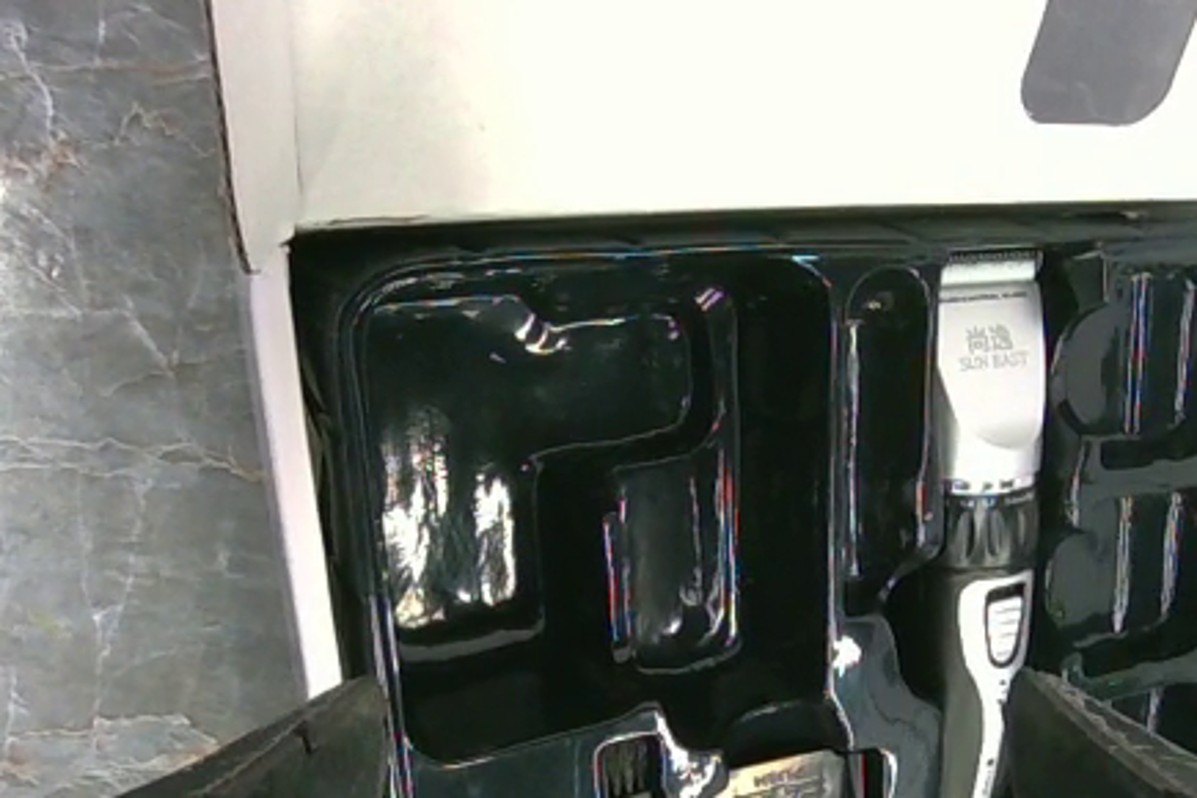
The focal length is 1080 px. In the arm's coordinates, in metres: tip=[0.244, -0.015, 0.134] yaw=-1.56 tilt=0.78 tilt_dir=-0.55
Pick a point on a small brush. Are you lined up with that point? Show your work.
Small brush: pixel (626, 763)
Spot straight below the gripper: (467, 532)
Error right in the picture ≈ 0.023 m
Error up in the picture ≈ -0.046 m
Picture right, in the arm's axes = (cos(yaw), sin(yaw)) = (cos(-1.56), sin(-1.56)) = (0.011, -1.000)
Picture up, in the arm's axes = (-sin(yaw), cos(yaw)) = (1.000, 0.011)
Move = error right × picture right + error up × picture up = 0.023 × (0.011, -1.000) + (-0.046) × (1.000, 0.011) = (-0.046, -0.024) m
Goal = tip + move = (0.244, -0.015) + (-0.046, -0.024) = (0.198, -0.039) m
Length of the move = √((-0.046)² + (-0.024)²) = 0.052 m
Lined up (within 0.02 m)? 0.052 ≥ 0.02, so no
